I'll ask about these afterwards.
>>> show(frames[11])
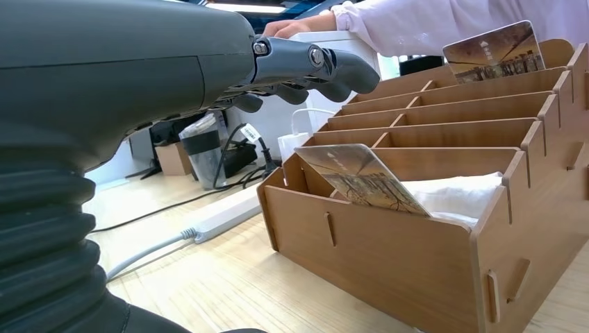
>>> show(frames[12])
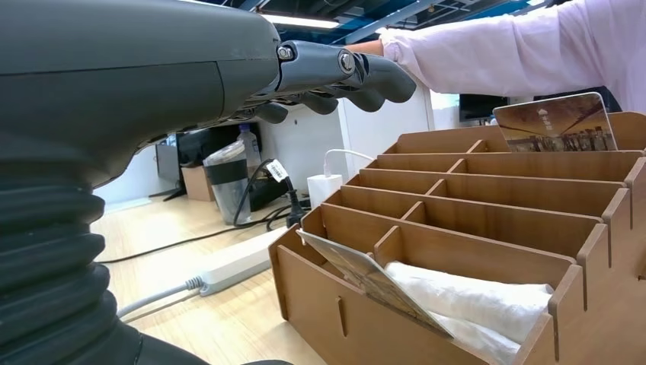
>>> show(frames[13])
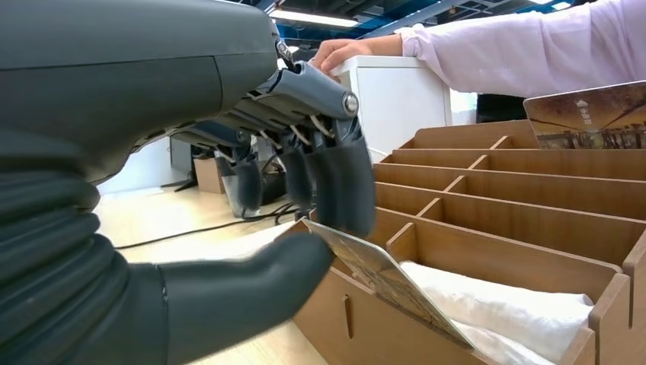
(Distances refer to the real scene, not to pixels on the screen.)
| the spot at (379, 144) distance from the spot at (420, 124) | 9.0 cm. |
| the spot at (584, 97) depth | 14.9 cm. |
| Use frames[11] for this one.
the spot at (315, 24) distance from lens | 53.6 cm. |
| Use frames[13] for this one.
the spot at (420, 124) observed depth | 52.5 cm. |
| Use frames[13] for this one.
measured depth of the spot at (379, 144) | 48.6 cm. |
